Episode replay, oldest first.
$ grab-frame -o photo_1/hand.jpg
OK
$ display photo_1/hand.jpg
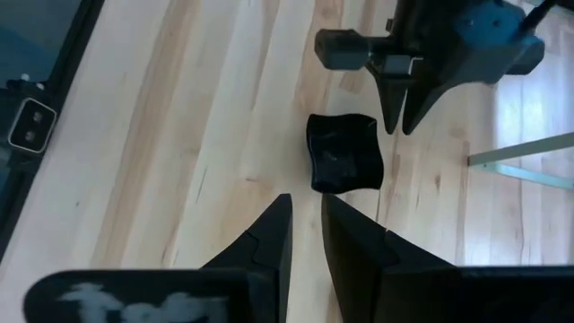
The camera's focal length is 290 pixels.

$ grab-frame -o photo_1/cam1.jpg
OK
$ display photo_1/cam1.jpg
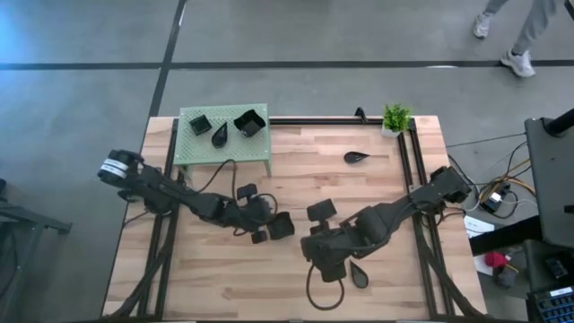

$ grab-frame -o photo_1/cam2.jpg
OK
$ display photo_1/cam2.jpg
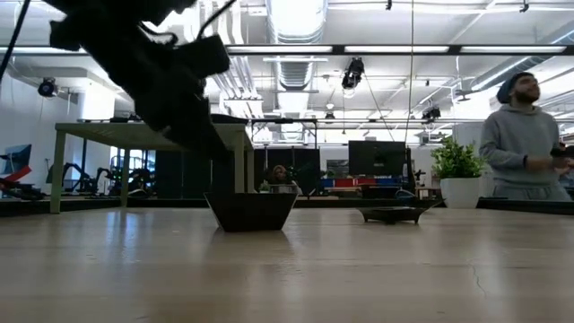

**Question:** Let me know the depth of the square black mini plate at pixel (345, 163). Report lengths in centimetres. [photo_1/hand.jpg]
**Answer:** 34.4

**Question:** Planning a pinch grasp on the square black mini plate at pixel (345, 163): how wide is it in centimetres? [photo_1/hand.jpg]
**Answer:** 8.4

